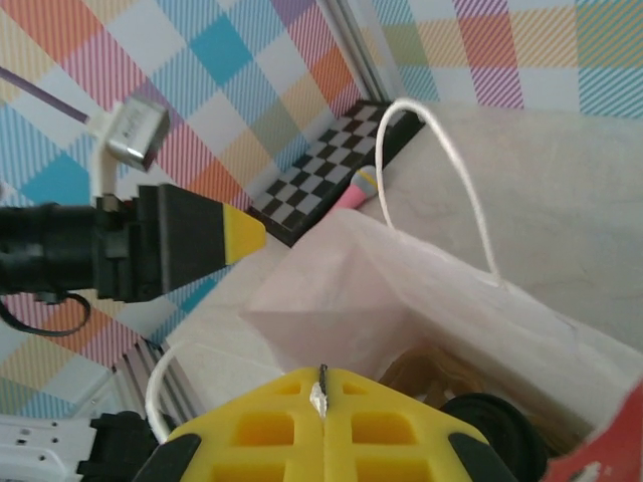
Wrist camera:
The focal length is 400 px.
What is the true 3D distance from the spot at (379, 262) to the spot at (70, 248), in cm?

It comes to 23.0 cm.

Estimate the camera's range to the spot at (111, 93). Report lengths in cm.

Close to 61.0 cm.

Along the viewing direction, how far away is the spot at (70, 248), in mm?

Depth: 230 mm.

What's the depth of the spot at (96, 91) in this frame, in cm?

I'd estimate 59.9 cm.

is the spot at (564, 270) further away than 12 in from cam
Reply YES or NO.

YES

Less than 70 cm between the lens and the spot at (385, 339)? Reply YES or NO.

YES

